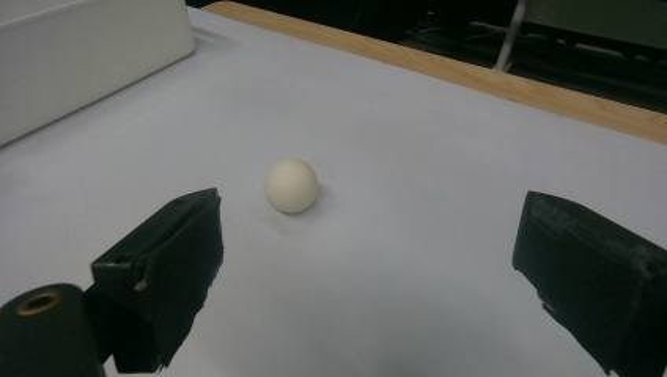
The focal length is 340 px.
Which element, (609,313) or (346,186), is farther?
(346,186)

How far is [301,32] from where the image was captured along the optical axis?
0.54 m

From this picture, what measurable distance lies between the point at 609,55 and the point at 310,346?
2333mm

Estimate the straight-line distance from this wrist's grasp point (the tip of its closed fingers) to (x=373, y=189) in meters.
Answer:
0.17

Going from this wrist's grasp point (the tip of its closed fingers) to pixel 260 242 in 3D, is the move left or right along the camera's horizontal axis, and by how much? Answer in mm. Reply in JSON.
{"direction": "left", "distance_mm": 61}

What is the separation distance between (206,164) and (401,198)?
172mm

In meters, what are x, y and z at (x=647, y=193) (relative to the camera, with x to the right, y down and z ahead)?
(0.253, 0.005, 0.273)

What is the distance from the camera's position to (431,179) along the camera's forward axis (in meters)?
0.28

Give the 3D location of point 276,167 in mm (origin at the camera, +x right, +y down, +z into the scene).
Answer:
(-41, -15, 249)

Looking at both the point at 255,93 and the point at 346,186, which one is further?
the point at 255,93

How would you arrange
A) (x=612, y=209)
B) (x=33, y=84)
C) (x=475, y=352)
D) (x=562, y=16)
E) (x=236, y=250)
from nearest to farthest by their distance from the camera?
(x=475, y=352)
(x=236, y=250)
(x=612, y=209)
(x=33, y=84)
(x=562, y=16)

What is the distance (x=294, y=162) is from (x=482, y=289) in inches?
5.98

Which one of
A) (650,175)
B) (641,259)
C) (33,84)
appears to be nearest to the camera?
(641,259)

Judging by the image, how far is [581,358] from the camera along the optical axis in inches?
7.41

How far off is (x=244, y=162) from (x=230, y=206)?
0.05 m

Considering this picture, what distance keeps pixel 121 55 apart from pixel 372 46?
32.3 centimetres

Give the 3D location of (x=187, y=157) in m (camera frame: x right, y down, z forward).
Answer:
(-0.131, -0.027, 0.308)

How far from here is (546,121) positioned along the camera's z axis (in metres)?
0.34

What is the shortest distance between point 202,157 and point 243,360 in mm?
184

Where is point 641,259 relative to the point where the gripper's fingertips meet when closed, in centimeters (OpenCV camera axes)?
(4.6, 0.6, -5.2)

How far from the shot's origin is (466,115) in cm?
34.9

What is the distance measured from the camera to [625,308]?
62mm

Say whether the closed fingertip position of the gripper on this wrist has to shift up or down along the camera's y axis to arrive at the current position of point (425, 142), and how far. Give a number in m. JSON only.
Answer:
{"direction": "up", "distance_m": 0.050}

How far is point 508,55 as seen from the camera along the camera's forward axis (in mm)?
1640

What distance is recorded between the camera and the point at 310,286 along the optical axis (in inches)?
8.68

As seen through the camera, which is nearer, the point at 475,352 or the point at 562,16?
the point at 475,352

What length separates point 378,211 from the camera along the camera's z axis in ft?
0.86
